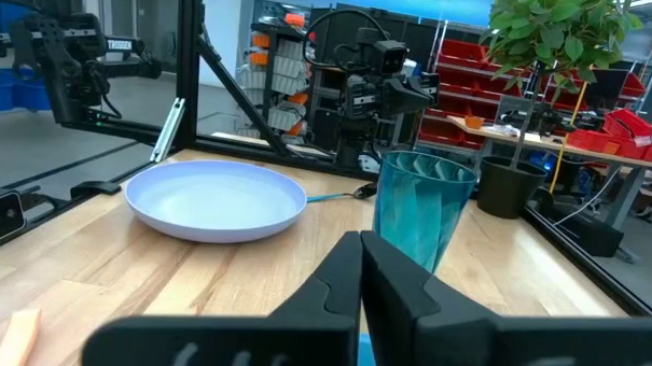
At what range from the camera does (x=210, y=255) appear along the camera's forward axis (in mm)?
404

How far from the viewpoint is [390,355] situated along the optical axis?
72 millimetres

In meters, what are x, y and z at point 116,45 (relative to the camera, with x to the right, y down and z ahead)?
(-0.451, -0.296, 0.749)

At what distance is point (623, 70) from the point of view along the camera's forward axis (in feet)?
8.854

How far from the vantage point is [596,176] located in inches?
123.26

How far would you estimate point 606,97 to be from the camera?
2720 millimetres

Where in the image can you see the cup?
(421,209)

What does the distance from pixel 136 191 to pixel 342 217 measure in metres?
0.300

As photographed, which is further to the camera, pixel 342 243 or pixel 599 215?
pixel 599 215

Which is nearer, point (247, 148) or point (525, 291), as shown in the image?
point (525, 291)

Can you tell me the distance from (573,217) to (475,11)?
2.349m

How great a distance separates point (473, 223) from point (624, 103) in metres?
3.718

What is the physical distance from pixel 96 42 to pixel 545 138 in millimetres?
2424

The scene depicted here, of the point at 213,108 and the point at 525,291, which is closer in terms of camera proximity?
the point at 525,291

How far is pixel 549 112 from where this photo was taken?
7.659 feet

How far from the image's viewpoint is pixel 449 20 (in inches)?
145.95

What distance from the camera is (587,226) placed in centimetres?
244.6

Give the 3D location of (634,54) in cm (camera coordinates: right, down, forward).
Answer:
(310.1, -129.6, 351.9)
